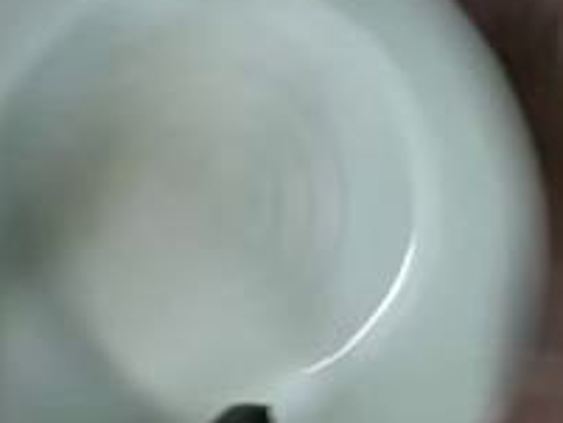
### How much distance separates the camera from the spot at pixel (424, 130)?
18.6cm

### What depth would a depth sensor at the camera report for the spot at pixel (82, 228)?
20.2cm

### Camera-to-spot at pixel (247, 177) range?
19.8cm

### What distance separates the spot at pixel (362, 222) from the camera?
19.7cm

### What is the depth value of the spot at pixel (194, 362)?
20.8cm

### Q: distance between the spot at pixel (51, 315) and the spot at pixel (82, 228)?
1.8cm

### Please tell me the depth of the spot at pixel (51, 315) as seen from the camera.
20.1cm

